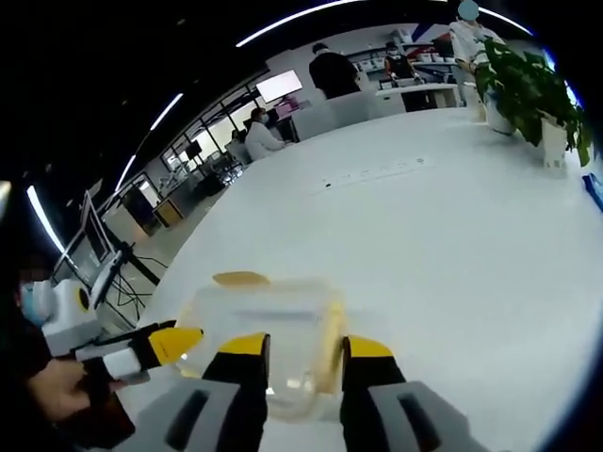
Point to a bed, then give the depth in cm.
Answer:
bed not visible
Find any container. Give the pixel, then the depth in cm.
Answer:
(273, 330), 20.5 cm
